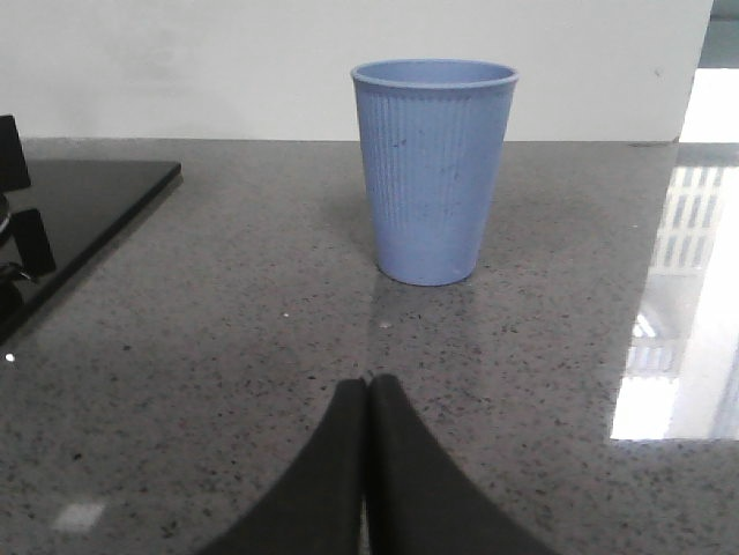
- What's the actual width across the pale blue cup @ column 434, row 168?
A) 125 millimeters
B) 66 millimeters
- B)
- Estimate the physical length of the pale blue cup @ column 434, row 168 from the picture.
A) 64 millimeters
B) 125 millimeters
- B)
